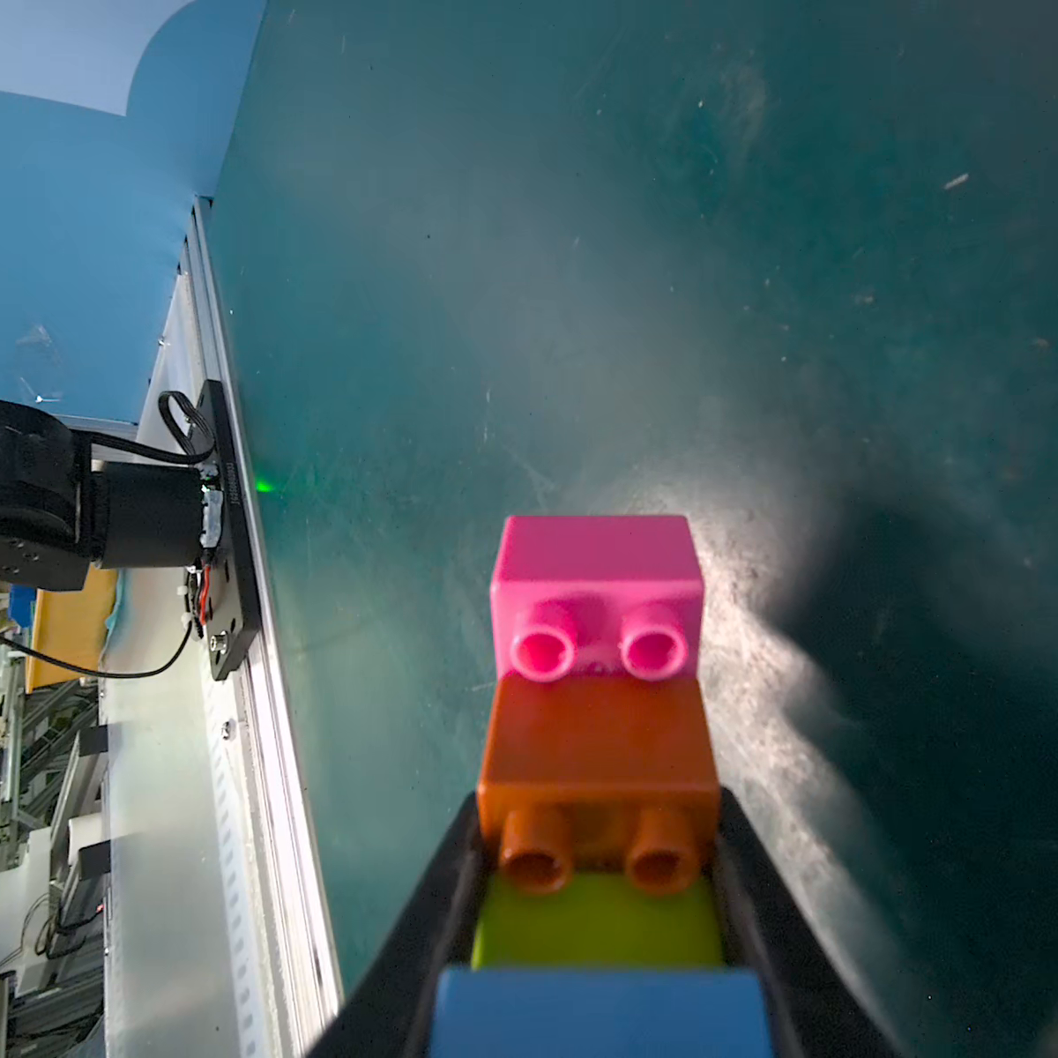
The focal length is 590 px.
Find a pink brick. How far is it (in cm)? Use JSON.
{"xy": [595, 582], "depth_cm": 8.5}
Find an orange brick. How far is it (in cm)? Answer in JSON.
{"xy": [600, 787], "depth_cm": 7.5}
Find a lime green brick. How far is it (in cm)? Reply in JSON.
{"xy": [565, 938], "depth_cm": 7.3}
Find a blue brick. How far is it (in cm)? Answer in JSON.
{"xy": [501, 1011], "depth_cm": 5.5}
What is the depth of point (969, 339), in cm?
10.1
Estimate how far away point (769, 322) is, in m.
0.127
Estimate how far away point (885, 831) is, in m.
0.105
